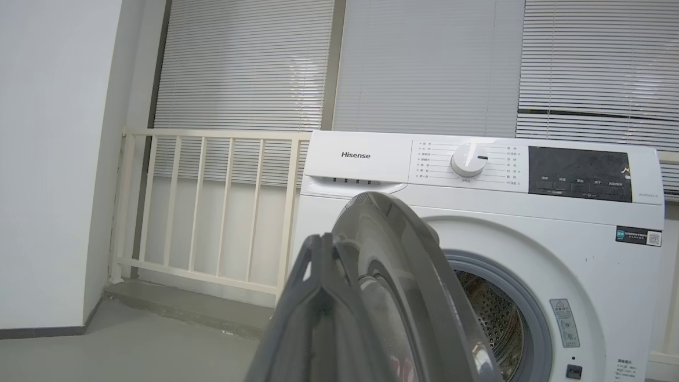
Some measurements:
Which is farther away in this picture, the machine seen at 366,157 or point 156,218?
Point 156,218, it's more distant.

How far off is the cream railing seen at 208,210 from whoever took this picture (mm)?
The camera is 1222mm from the cream railing seen at 208,210.

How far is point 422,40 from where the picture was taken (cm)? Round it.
Depth: 107cm.

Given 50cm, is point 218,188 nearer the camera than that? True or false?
False.

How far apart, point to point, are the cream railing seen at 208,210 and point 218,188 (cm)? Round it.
That's roughly 11cm.

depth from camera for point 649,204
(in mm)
About 421mm.

